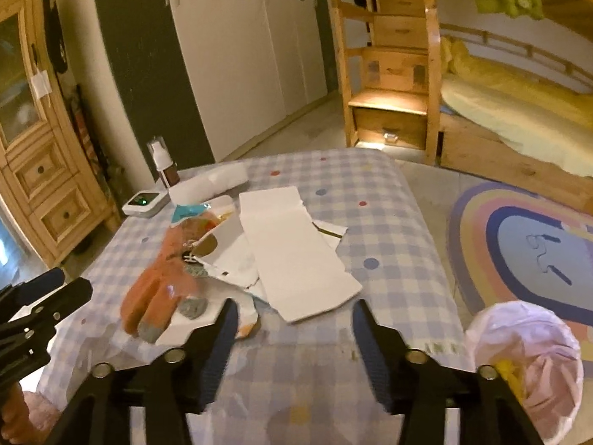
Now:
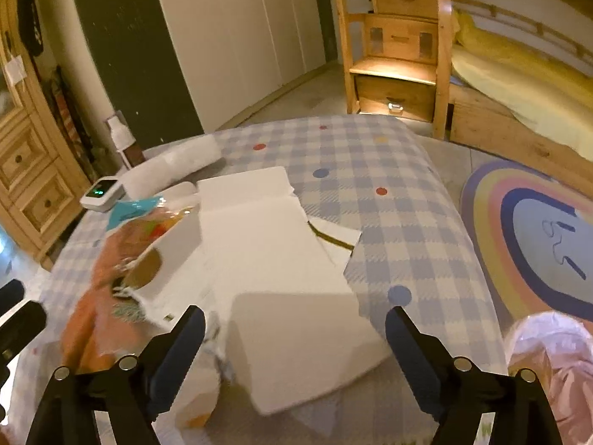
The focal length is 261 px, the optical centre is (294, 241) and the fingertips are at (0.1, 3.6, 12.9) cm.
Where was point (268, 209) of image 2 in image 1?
[286, 214]
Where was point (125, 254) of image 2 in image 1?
[188, 238]
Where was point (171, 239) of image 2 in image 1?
[221, 229]
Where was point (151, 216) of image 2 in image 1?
[202, 216]
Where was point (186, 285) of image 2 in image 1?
[235, 255]
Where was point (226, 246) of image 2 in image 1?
[259, 235]
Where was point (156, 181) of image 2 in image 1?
[202, 193]
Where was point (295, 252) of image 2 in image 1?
[304, 239]
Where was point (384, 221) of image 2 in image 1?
[363, 221]
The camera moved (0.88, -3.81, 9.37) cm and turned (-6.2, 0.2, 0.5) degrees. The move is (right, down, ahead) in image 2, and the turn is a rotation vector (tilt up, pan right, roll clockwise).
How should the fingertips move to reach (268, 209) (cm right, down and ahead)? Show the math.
Match in image 1: (286, 214)
Lens distortion: small
Corrected for the turn = (286, 214) rotated by (6.2, -0.2, -0.5) degrees = (285, 185)
Disparity in y = 185 - 209 = -24 px
Pixels from centre = 185 - 241 = -56 px
Depth = (focal length * move down - pixels from centre * move ahead) / disparity = (261 * (-3.81) - (-56) * 9.37) / (-24) = (-994.41 - (-524.72)) / (-24) = -469.69 / (-24) = 19.6 cm
Right of the camera = (x - centre x) * depth / focal length = (268 - 294) * 19.6 / 261 = -2.0 cm
Down from the camera = (y - centre y) * depth / focal length = (209 - 241) * 19.6 / 261 = -2.4 cm
From the fingertips = (right, down, depth) - fingertips = (-2.0, -2.4, 19.6) - (0.1, 3.6, 12.9) = (-2.1, -6.0, 6.7) cm
If I closed now, would that point be between the fingertips? no
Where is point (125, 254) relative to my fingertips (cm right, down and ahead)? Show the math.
Match in image 1: (188, 238)
Lens distortion: too large to triangulate
Depth by eye: about 15.2 cm
Right of the camera: about -11.6 cm
Down from the camera: about 0.9 cm
From the fingertips = (right, down, depth) - fingertips = (-11.6, 0.9, 15.2) - (0.1, 3.6, 12.9) = (-11.7, -2.7, 2.3) cm
If I closed now, would that point be between the fingertips? no
